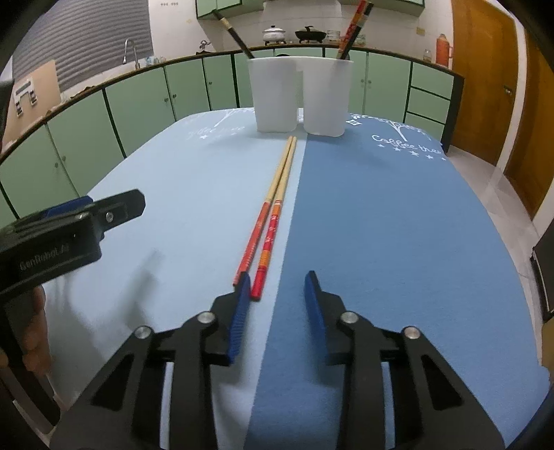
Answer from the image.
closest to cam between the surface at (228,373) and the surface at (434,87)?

The surface at (228,373).

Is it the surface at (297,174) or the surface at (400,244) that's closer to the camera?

The surface at (400,244).

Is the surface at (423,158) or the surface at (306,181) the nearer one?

The surface at (306,181).

